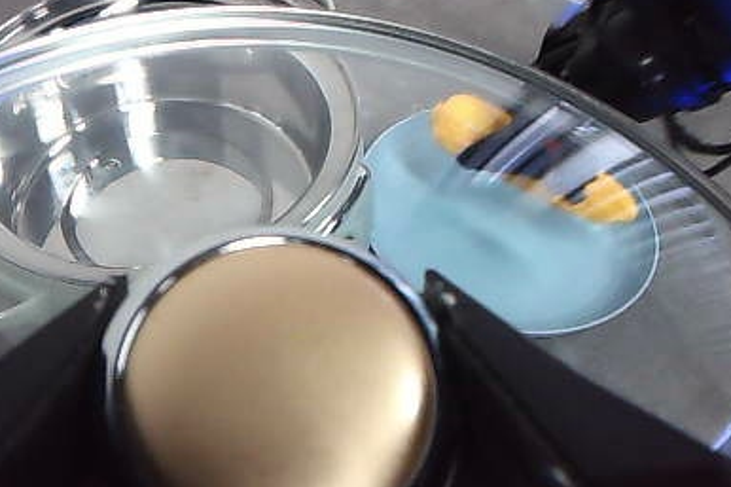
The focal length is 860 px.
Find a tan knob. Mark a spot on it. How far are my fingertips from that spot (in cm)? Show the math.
Where the fingertips would meet: at (273, 301), depth ≈ 13.3 cm
Tan knob: at (279, 400), depth ≈ 9.7 cm
Ahead = object depth - fingertip depth = 9.7 - 13.3 = -3.6 cm
Right of the fingertips ≈ 0.1 cm
Down from the fingertips ≈ 0.4 cm
Straight-line distance = √(ahead² + right² + down²) = √((-3.6)² + 0.1² + 0.4²) = 3.6 cm
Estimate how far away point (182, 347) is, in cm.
10.1
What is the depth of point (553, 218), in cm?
49.5
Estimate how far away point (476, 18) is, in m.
0.726
